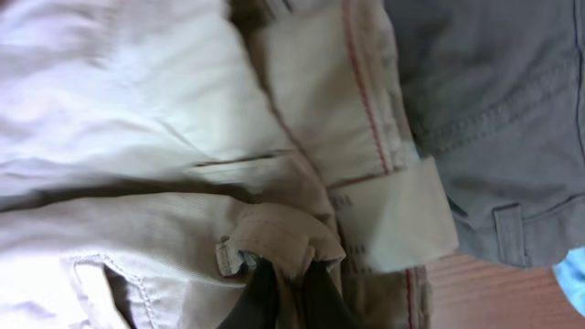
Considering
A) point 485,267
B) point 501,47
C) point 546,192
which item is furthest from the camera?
point 485,267

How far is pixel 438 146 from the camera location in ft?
0.416

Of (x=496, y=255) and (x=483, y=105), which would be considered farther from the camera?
(x=496, y=255)

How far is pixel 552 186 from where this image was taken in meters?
0.133

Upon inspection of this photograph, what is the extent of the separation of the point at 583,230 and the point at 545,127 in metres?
0.068

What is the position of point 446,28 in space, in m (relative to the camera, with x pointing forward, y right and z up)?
(0.106, 0.057, 0.049)

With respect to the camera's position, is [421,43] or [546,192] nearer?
[421,43]

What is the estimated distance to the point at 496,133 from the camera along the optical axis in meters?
0.122

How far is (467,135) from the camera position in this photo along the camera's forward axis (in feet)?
0.404

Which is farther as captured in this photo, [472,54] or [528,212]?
[528,212]

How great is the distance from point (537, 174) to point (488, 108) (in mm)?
43

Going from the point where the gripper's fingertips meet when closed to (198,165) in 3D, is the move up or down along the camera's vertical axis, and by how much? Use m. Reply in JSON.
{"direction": "up", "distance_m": 0.034}

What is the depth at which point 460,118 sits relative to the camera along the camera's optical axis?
4.73 inches

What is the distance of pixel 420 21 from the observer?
0.107 metres

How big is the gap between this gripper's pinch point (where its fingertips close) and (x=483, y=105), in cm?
9.9

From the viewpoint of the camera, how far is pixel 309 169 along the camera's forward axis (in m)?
0.120

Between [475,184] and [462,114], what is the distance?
0.116ft

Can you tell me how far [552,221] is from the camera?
0.465 ft

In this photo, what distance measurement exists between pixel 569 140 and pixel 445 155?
4.9 cm

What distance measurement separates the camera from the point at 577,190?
0.134m

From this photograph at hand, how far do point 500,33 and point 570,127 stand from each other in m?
0.052

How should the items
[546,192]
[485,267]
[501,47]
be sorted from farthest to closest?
[485,267]
[546,192]
[501,47]

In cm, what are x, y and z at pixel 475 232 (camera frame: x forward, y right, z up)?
(14.9, 9.5, -3.5)

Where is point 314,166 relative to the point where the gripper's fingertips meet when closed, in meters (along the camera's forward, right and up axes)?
(0.026, 0.010, 0.033)

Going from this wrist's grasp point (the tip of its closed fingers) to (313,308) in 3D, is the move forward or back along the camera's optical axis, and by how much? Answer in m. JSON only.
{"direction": "back", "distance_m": 0.032}

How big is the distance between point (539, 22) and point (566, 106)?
0.036 metres

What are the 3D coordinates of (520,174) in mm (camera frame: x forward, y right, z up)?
(130, 102, -5)
